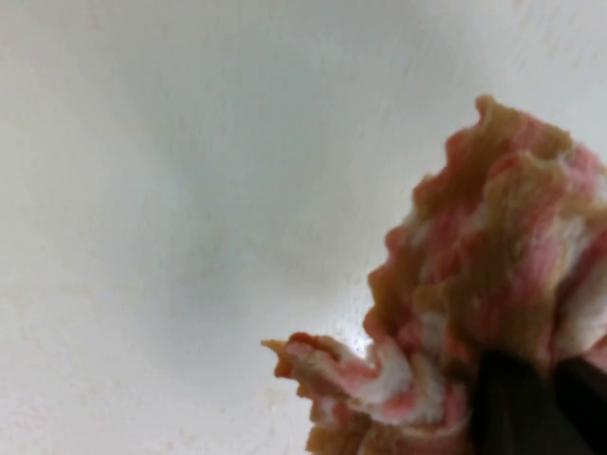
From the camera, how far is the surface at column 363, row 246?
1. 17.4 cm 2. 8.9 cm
1

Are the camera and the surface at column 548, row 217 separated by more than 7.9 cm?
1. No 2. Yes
2

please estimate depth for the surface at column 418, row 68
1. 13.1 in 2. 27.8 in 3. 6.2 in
3

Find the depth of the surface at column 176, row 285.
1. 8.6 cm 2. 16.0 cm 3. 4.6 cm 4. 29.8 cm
2

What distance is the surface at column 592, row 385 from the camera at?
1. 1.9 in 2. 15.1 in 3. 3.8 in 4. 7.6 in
3

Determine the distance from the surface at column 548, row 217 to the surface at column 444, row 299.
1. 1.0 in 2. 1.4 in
1

